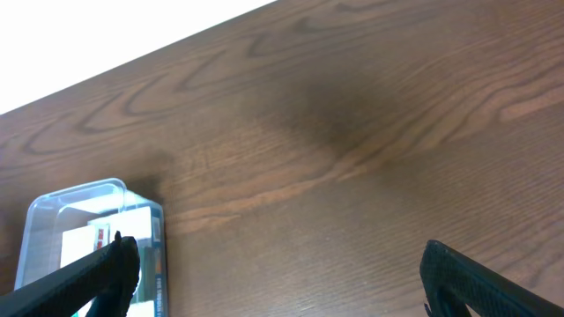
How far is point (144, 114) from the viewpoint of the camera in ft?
1.601

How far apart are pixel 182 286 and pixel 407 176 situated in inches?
12.95

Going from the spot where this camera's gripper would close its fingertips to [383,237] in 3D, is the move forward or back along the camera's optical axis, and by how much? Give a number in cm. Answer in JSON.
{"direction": "forward", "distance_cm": 25.5}

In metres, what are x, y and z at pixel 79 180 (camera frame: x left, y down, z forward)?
(0.330, 0.039, 0.469)

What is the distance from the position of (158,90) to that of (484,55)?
0.514 m

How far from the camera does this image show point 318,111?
0.425 metres

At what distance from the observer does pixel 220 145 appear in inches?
17.26

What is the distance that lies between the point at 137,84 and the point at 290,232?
38.3 centimetres

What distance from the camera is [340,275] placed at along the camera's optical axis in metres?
0.345

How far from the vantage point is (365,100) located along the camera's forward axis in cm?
41.6

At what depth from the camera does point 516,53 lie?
0.394 metres

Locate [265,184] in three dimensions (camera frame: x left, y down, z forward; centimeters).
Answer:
(1.9, 3.8, 40.3)

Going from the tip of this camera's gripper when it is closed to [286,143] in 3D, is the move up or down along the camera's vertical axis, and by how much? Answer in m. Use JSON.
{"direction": "up", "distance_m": 0.056}

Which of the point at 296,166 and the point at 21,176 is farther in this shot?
the point at 21,176

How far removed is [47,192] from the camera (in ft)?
1.557

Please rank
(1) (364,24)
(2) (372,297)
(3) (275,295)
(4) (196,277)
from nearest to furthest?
(2) (372,297), (3) (275,295), (4) (196,277), (1) (364,24)

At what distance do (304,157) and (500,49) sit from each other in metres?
0.318

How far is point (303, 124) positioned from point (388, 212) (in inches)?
6.61

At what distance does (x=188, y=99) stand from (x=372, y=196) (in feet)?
1.082

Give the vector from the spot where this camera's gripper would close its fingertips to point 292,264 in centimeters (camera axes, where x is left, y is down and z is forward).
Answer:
(-1.6, 10.1, 26.6)

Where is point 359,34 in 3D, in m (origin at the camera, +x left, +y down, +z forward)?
(-0.128, -0.196, 0.456)

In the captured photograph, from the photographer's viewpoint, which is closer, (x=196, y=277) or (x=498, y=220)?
(x=498, y=220)

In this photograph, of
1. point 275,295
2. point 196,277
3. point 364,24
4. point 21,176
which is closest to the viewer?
point 275,295

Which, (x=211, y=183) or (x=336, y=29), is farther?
(x=336, y=29)

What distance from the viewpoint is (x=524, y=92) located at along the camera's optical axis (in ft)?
1.229

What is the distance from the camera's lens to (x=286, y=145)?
0.417 m

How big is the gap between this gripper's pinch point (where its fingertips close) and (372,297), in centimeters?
29.0
